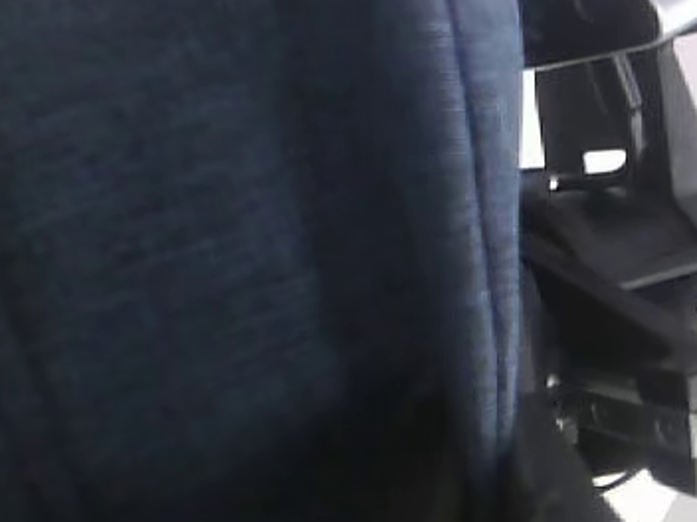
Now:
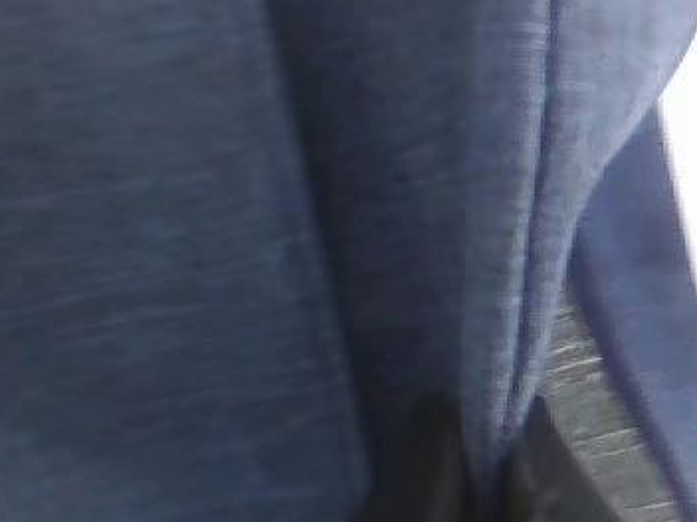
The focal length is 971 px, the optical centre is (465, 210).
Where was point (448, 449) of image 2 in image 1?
on the gripper
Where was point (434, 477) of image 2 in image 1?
on the gripper
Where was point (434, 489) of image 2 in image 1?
on the gripper
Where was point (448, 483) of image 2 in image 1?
on the gripper
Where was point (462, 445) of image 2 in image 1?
on the gripper
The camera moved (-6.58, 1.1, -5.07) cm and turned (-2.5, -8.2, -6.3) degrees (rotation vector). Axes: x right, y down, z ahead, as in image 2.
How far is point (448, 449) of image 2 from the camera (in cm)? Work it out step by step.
Same point in image 1: it moves with the camera, so can't triangulate
Depth by eye ≈ 10.1 cm
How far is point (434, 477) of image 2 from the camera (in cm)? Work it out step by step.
Same point in image 1: it moves with the camera, so can't triangulate
Depth by eye ≈ 9.4 cm
